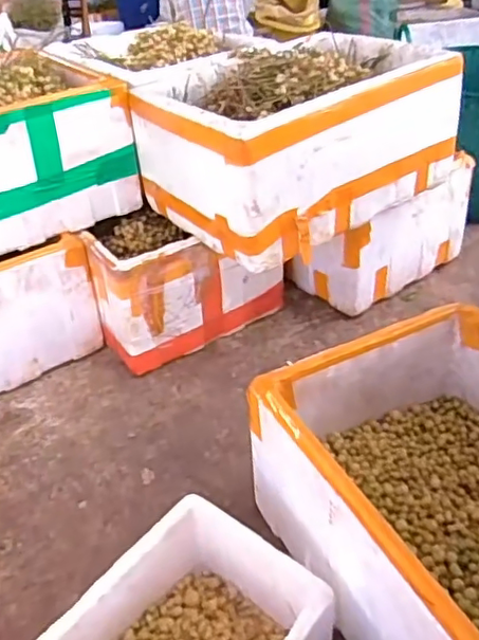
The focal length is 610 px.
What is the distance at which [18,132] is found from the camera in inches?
44.79

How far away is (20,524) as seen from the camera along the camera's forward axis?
1.068 m

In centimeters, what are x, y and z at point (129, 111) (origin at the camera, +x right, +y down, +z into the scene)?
(-23.3, -44.2, 124.0)

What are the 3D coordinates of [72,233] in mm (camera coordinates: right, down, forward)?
(-363, -189, 1288)

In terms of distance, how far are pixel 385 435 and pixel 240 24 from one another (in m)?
1.856

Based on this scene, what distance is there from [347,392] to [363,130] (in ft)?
1.551

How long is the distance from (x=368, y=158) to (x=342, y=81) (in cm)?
16.6

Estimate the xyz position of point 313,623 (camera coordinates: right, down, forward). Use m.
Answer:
(0.090, 0.372, 0.797)

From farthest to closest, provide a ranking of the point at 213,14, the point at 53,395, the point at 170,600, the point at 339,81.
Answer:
the point at 213,14
the point at 53,395
the point at 339,81
the point at 170,600

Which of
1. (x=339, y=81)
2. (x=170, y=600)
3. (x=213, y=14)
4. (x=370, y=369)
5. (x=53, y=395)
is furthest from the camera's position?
(x=213, y=14)

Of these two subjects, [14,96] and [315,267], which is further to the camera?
[315,267]

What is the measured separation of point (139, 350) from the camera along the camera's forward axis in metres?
1.304

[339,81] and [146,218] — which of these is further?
[146,218]

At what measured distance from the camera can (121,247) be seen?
132.7cm

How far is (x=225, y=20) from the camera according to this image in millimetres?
2288

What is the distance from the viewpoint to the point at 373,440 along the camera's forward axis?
1.053 meters

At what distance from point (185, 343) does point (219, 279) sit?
0.167 meters

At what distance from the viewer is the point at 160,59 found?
4.688ft

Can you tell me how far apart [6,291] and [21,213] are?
0.165 meters

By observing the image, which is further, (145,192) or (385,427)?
(145,192)

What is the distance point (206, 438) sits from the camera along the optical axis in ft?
4.049

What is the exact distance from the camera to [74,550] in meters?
1.039

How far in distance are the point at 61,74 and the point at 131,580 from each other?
43.88 inches
